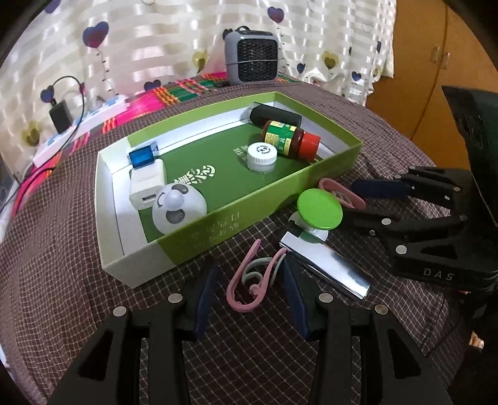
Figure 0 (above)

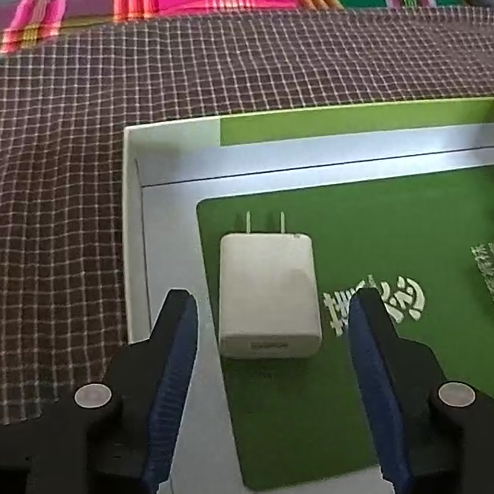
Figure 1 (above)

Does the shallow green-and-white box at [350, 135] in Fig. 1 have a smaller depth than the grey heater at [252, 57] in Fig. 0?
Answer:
yes
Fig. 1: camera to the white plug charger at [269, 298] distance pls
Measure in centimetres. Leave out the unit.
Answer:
15.0
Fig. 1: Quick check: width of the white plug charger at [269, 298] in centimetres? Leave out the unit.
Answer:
3.2
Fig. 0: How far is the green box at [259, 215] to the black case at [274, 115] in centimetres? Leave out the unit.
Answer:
13.1
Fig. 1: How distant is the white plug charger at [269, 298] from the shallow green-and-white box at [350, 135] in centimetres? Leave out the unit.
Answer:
8.5
